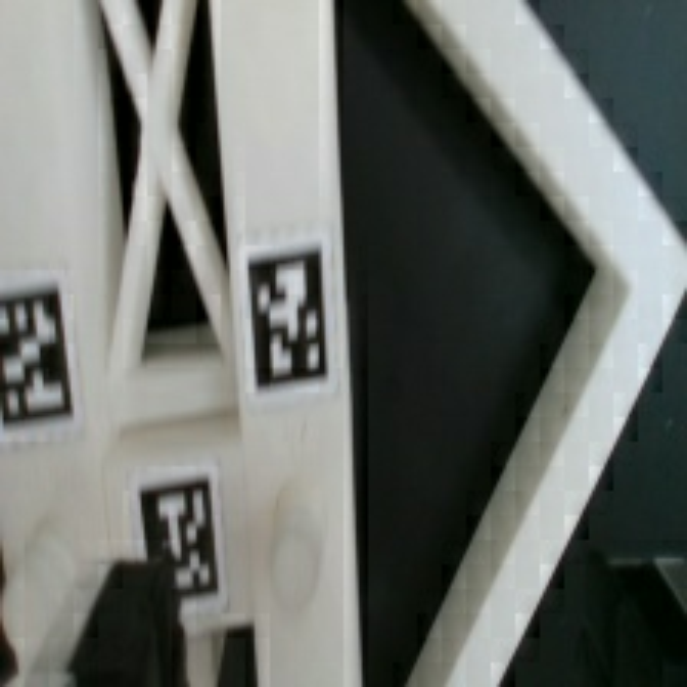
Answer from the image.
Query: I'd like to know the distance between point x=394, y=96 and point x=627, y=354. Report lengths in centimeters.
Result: Roughly 11.9 centimeters in a straight line.
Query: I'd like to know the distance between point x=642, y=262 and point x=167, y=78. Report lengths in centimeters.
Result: Roughly 18.8 centimeters in a straight line.
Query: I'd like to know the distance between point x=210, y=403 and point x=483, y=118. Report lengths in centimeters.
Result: Roughly 14.5 centimeters in a straight line.
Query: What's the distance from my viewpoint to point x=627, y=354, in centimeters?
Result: Roughly 20.8 centimeters from the viewpoint.
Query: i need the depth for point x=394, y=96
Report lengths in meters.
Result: The camera is 0.222 meters from point x=394, y=96.
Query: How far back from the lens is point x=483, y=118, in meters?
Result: About 0.224 meters from the camera.
